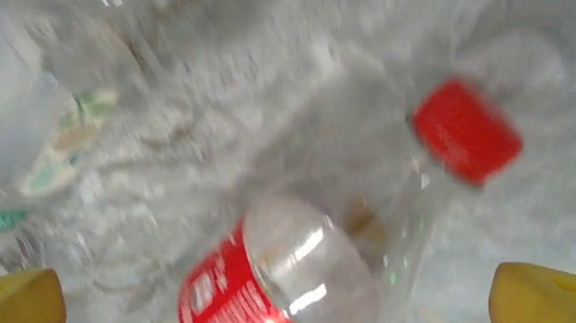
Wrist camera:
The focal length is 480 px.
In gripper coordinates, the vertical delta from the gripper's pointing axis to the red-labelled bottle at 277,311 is 1.9 in down.
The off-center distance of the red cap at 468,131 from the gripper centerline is 2.2 in right.
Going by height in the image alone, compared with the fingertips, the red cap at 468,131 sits higher.
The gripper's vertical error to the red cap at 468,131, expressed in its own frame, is 0.3 in up.
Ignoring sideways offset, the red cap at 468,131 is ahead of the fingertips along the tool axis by 2.0 in.
